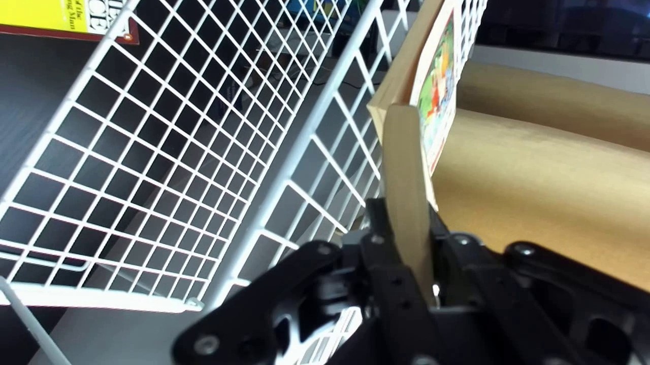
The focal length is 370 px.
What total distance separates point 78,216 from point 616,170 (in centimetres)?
72.2

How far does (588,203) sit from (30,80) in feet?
2.365

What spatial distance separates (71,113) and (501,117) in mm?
594

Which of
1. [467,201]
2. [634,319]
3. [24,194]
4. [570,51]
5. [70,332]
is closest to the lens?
[634,319]

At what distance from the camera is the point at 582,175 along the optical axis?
0.530 metres

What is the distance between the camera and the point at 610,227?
0.534 m

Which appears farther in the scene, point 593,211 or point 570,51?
point 570,51

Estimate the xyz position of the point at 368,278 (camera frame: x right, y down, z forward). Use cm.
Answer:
(1.1, 2.6, 10.2)

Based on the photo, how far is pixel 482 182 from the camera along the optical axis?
0.600 m

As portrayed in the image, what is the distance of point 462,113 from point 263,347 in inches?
23.27

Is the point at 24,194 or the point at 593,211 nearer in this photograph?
the point at 24,194

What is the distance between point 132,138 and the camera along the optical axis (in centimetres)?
30.7

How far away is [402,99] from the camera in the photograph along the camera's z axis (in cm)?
24.1

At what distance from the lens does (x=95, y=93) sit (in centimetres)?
46.0

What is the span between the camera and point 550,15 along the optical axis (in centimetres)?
87.8

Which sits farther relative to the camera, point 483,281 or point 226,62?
point 226,62

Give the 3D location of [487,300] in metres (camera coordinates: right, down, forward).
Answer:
(0.038, 0.028, 0.090)

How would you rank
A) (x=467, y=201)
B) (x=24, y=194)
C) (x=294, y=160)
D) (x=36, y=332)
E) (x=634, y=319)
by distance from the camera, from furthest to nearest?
(x=467, y=201) → (x=24, y=194) → (x=36, y=332) → (x=294, y=160) → (x=634, y=319)

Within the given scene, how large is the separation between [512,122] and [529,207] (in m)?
0.134

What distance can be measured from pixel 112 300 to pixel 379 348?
34.1cm

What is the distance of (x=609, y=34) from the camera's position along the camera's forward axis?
832mm

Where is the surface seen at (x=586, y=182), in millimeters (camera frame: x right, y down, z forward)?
(368, -2, 530)

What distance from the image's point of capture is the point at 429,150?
0.355 meters
